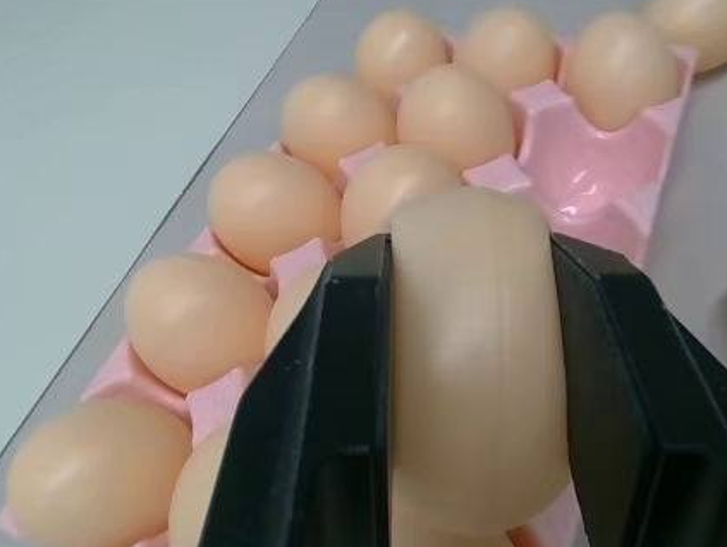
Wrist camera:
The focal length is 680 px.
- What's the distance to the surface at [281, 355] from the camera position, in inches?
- I'd say 3.0 in.
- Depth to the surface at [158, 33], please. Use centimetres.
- 42.8 cm or so.
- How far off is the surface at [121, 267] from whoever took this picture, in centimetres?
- I'd estimate 28.0 cm.
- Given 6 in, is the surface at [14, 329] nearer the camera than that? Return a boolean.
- false
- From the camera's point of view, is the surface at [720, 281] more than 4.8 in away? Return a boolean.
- true
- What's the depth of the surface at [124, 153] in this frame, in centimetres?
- It's about 33.8 cm away.
